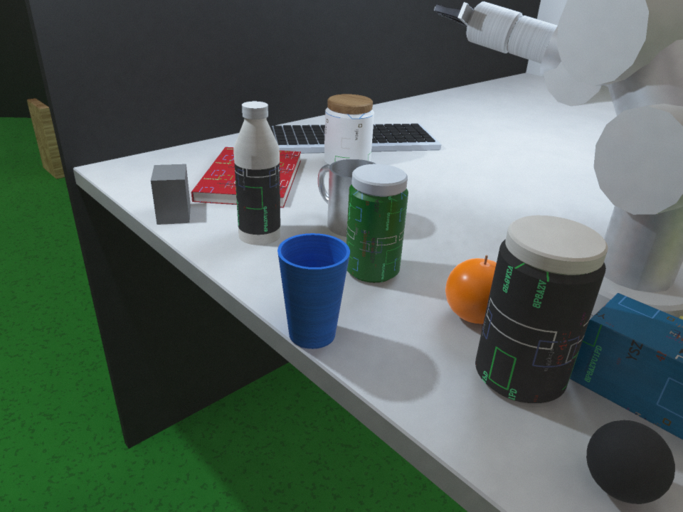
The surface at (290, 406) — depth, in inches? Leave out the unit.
53.7
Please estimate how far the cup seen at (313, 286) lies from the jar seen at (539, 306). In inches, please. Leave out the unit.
7.5
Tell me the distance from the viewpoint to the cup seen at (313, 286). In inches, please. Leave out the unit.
19.2
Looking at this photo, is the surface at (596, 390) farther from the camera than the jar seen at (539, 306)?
Yes.
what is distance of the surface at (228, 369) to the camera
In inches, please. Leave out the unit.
53.2
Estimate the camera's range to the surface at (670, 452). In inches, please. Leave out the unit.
15.0
